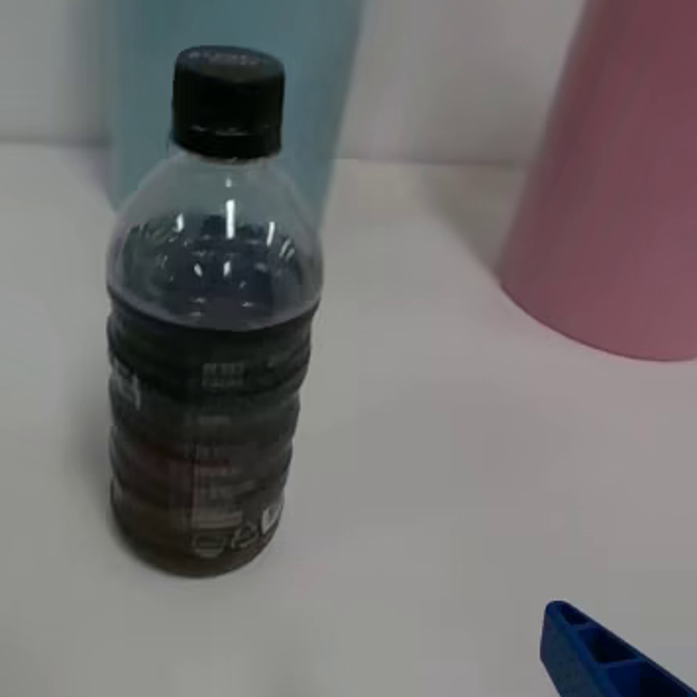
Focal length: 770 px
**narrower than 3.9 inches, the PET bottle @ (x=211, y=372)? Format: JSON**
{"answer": true}

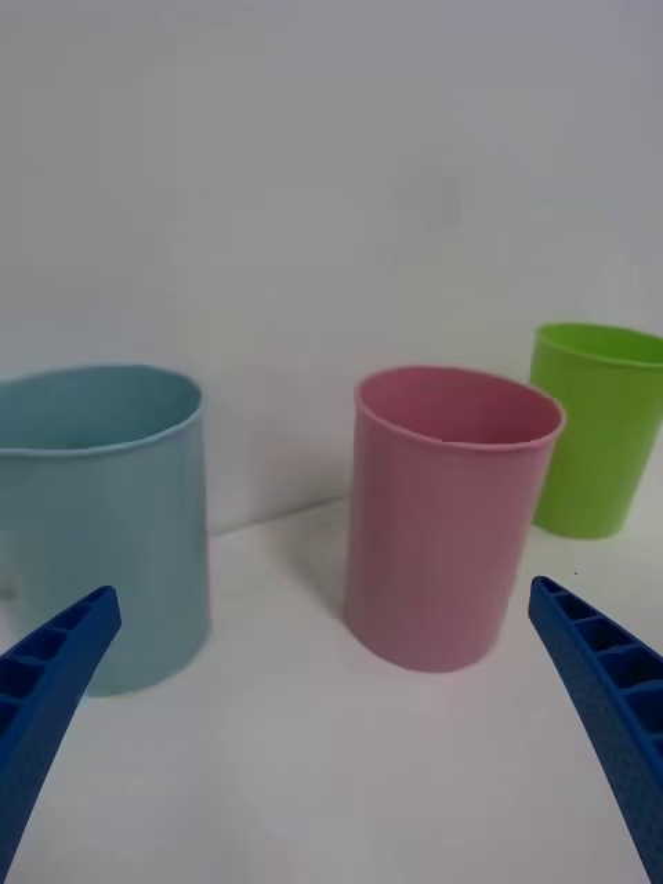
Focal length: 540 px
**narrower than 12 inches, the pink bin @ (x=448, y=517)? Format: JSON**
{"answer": true}

